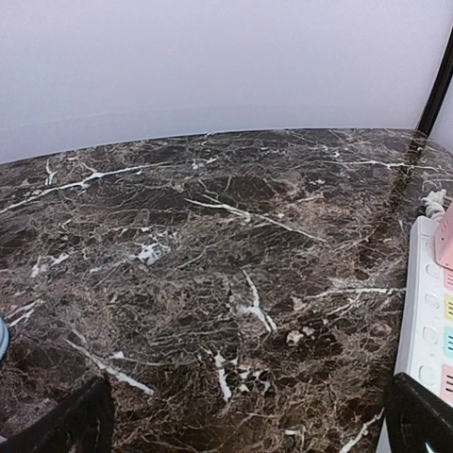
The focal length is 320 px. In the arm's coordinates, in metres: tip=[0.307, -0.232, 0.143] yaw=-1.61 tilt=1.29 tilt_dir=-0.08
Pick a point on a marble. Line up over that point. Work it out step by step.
Marble: at (223, 271)
Going straight down, the gripper lands: below the picture
Gap right in the picture ≈ -0.006 m
Gap up in the picture ≈ 0.172 m
Picture right, in the arm's axes = (cos(yaw), sin(yaw)) = (cos(-1.61), sin(-1.61)) = (-0.039, -0.999)
Picture up, in the arm's axes = (-sin(yaw), cos(yaw)) = (0.999, -0.039)
Move = gap right × picture right + gap up × picture up = -0.006 × (-0.039, -0.999) + 0.172 × (0.999, -0.039) = (0.172, -0.001) m
Goal = tip + move = (0.307, -0.232) + (0.172, -0.001) = (0.479, -0.233) m
Distance to move = √(0.172² + (-0.001)²) = 0.172 m
Lined up before the move (within 0.02 m)? 0.172 ≥ 0.02, so no
